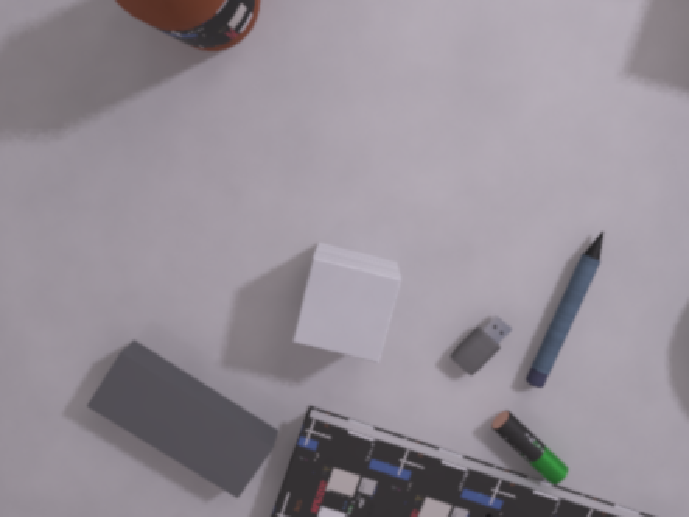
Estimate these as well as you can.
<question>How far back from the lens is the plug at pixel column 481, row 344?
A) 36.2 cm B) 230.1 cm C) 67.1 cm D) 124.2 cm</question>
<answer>A</answer>
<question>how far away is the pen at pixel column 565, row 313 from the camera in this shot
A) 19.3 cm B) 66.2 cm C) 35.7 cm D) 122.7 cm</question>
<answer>C</answer>
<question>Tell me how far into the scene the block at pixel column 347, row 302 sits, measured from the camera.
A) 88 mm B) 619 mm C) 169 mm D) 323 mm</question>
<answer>D</answer>
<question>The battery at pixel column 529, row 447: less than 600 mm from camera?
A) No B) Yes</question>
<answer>B</answer>
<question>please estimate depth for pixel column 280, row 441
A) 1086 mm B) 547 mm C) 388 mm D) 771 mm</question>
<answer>C</answer>
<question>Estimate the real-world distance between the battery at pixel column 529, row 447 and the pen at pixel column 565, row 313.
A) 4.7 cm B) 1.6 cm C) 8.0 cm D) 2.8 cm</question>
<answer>C</answer>
